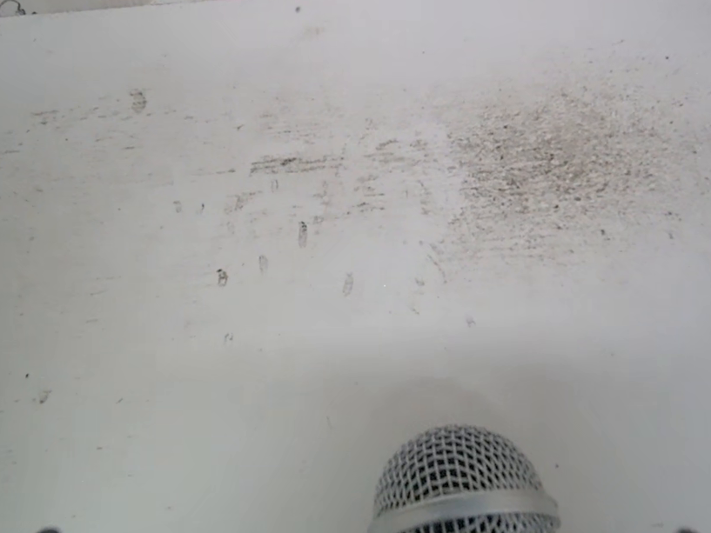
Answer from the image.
Find the distance between the surface at [526, 289] and the camera. Measure in metres. No need to be exact. Reply in plain English.
Answer:
Roughly 0.24 m.
Find the distance between the surface at [466, 257] and the camera. Measure in metres. No need to be exact. Reply in plain English.
Answer:
Roughly 0.25 m.
Find the distance between the surface at [388, 167] and the camera. Measure in metres. No need to be exact. Reply in plain English.
Answer:
Roughly 0.28 m.
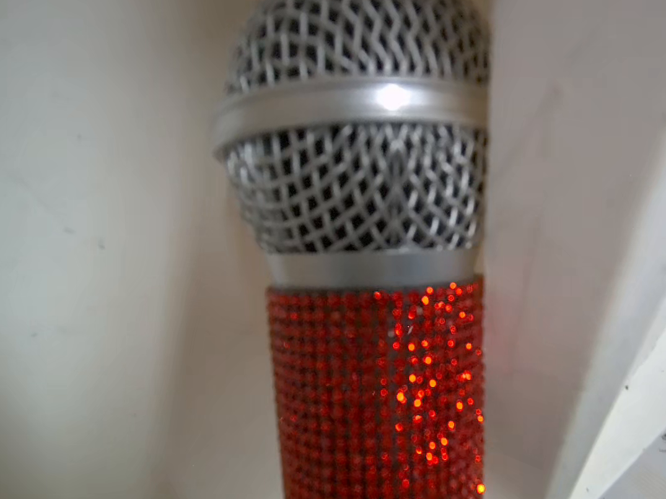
Find the distance between the surface at [333, 46] and the camera. Measure in metres. No need to be exact. Reply in plain English.
Answer:
Roughly 0.06 m.
Find the distance between the surface at [265, 28] and the camera. Measure in metres. No need to be exact. Reply in plain English.
Answer:
Roughly 0.06 m.
Find the distance between the surface at [302, 86] and the camera. Measure in metres. No need to be exact. Reply in plain English.
Answer:
Roughly 0.06 m.
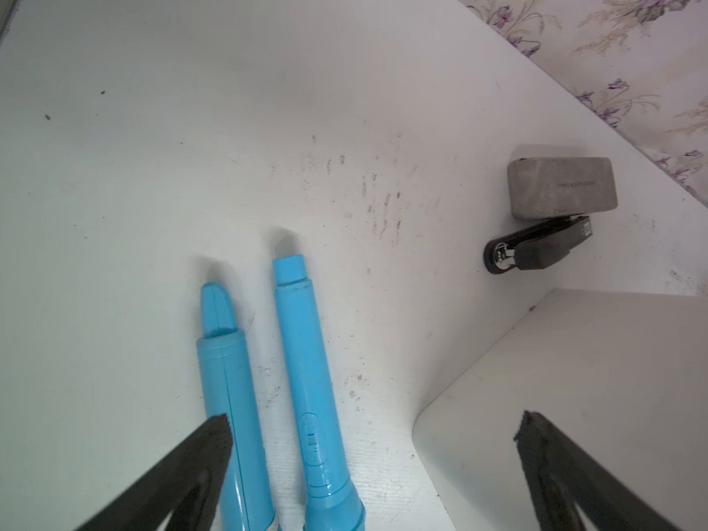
Find the distance between the grey block seen at [561, 186] and the camera. Measure in metres. No need to be exact. Reply in plain English.
Answer:
Roughly 0.33 m.
Find the distance between the surface at [271, 206] and the camera. Measure in metres. No need to be exact. Reply in plain English.
Answer:
Roughly 0.26 m.
Find the distance between the surface at [426, 491] and the camera. Measure in metres. No need to be exact. Reply in plain English.
Answer:
Roughly 0.30 m.
